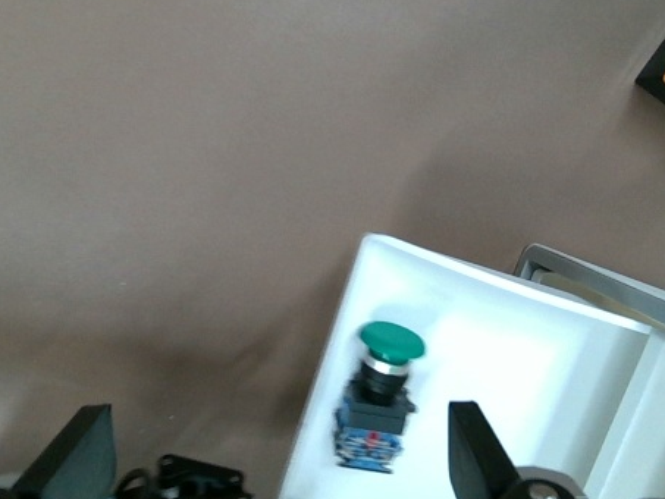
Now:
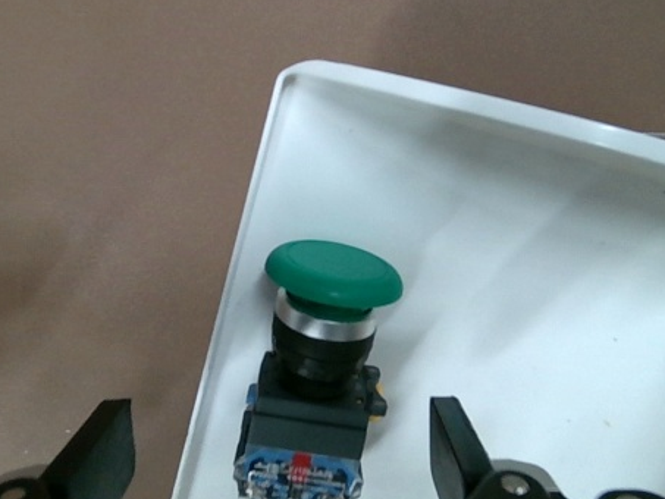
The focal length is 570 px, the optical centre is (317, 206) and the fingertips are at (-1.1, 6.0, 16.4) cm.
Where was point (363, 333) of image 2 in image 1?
[405, 371]
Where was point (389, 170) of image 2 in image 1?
[416, 283]
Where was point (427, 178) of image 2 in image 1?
[435, 288]
